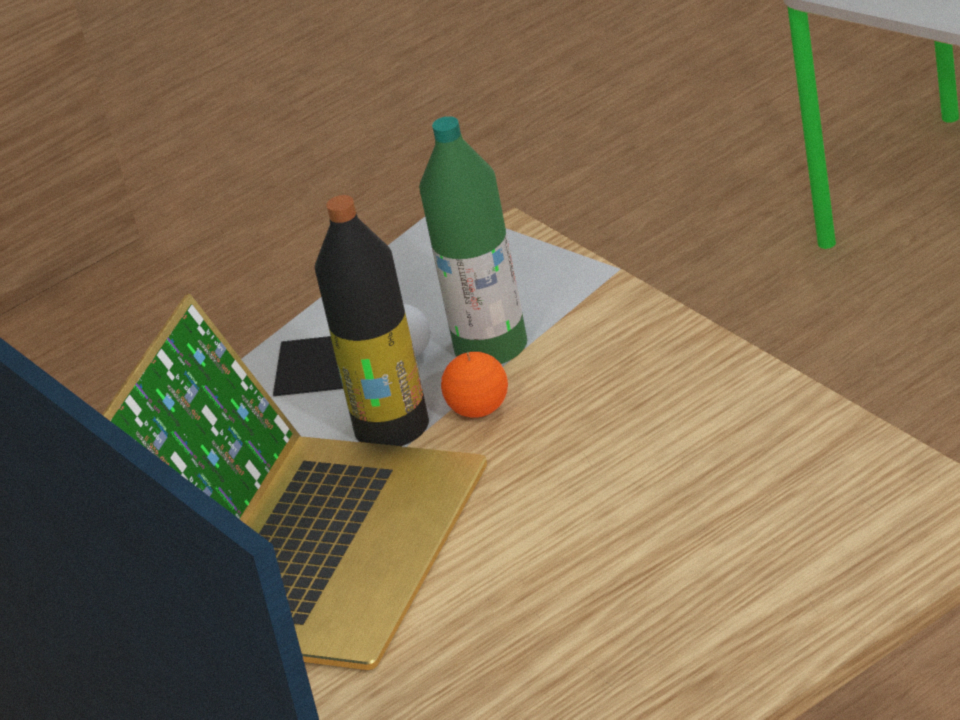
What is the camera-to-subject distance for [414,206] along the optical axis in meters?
5.276

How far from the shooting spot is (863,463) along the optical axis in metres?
3.523

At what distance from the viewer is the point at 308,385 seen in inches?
149.79

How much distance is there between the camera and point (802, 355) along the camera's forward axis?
15.681ft

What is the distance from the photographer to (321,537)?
3558 mm

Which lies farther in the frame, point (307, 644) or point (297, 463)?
point (297, 463)

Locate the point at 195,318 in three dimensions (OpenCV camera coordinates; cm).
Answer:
(-31.9, -4.7, 363.2)

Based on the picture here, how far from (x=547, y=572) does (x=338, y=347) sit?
14.51 inches

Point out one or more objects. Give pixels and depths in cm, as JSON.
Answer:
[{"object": "tile", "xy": [306, 367], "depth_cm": 383.4}]

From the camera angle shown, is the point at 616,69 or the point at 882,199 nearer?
the point at 882,199

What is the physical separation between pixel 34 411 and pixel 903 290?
2164mm

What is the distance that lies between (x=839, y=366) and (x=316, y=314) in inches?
43.12

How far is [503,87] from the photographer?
5.526m

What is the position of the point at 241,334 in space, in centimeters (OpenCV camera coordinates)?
(-37.3, -4.0, 506.5)

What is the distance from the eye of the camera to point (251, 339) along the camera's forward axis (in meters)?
5.050

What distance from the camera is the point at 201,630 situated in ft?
9.509

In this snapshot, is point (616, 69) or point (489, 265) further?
point (616, 69)

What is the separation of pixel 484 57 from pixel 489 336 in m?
1.927
